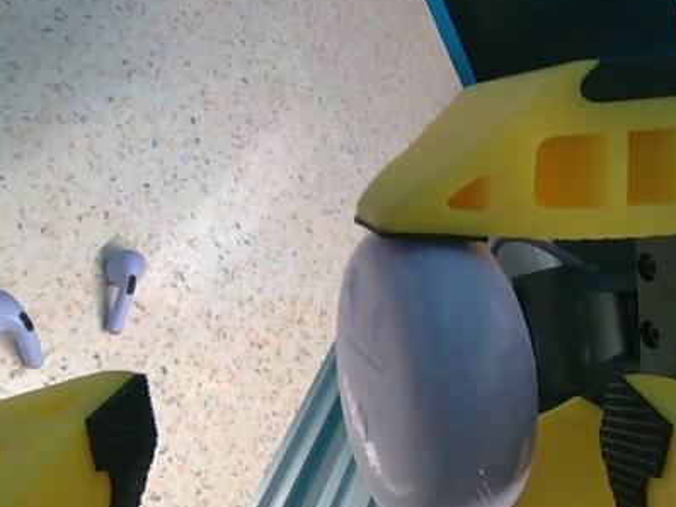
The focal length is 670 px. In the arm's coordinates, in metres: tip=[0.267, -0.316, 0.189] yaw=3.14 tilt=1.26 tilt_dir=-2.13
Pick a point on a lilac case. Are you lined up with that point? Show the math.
Lilac case: at (436, 404)
Spot straight below the gripper: (376, 407)
Gap right in the image ≈ -0.001 m
Gap up in the image ≈ 0.000 m
Image right, in the arm's axes = (cos(yaw), sin(yaw)) = (cos(3.14), sin(3.14)) = (-1.000, 0.002)
Image up, in the arm's axes = (-sin(yaw), cos(yaw)) = (-0.002, -1.000)
Move = gap right × image right + gap up × image up = -0.001 × (-1.000, 0.002) + 0.000 × (-0.002, -1.000) = (0.001, 0.000) m
Goal = tip + move = (0.267, -0.316) + (0.001, 0.000) = (0.268, -0.316) m
Length of the move = √(0.001² + 0.000²) = 0.001 m
Lined up (within 0.02 m)? 0.001 < 0.02, so yes
